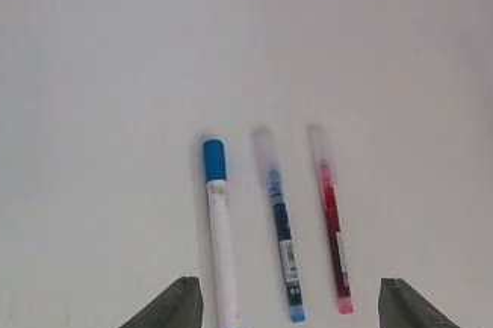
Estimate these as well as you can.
[request] Determine the axial distance between the fingertips and the red-inked pen at (318, 135). Report lengths in inches. Leave out the unit.
[reply] 10.3
[request] Work out how far the gripper fingertips are from the blue-inked pen at (265, 142). Report lengths in inches. Leave out the unit.
[reply] 12.1
[request] Which way is the red-inked pen at (318, 135), left or right of the gripper jaws?
[reply] right
